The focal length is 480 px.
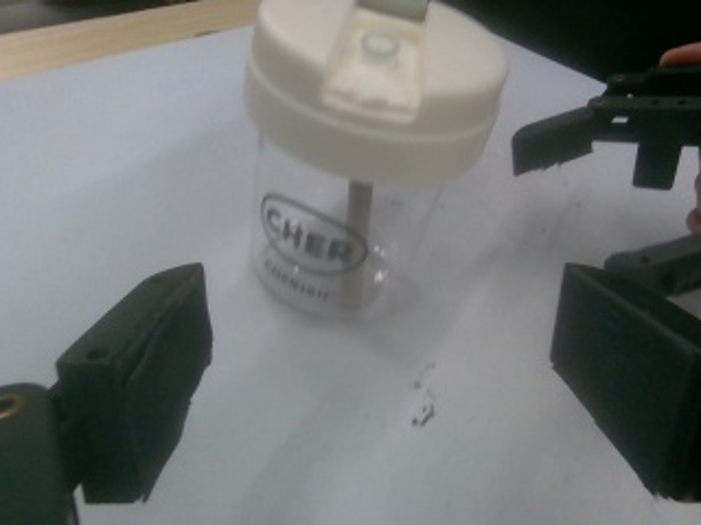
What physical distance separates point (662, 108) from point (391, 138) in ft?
0.513

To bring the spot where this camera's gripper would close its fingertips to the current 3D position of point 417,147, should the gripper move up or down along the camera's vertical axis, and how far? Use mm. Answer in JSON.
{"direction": "up", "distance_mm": 39}

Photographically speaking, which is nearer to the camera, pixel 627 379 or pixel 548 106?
pixel 627 379

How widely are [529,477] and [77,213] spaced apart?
8.98 inches

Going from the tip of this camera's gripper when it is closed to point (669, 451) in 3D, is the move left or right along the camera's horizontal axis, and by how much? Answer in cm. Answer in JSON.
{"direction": "right", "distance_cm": 4.0}

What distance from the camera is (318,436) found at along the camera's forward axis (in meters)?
0.175

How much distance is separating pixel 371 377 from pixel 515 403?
0.063m

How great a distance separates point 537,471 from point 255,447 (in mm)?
108

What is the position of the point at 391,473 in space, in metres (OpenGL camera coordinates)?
(0.014, -0.076, -0.172)

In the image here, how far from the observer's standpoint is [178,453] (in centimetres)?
16.0

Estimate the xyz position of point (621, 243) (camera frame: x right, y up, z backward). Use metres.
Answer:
(0.166, 0.012, -0.296)

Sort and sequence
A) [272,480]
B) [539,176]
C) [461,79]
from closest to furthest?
1. [461,79]
2. [272,480]
3. [539,176]

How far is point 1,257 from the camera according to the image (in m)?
0.197

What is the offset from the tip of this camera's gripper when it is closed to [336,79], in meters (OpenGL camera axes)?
(-0.010, 0.054, -0.007)

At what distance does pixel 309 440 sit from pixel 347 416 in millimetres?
18

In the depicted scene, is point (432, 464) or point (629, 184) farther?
point (629, 184)

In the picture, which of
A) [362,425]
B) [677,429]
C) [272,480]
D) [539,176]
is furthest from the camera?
[539,176]

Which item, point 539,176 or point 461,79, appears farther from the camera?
point 539,176

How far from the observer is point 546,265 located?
26.8 centimetres

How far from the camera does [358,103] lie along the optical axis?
0.402ft

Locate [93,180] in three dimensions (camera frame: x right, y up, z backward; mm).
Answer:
(-132, 42, -239)

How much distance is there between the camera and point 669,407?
2.70 inches

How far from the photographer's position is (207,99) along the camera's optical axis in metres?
0.311

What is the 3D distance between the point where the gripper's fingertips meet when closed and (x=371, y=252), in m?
0.062

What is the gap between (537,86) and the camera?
0.436 metres

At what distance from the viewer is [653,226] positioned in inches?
12.51

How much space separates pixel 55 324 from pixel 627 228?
1.059 feet
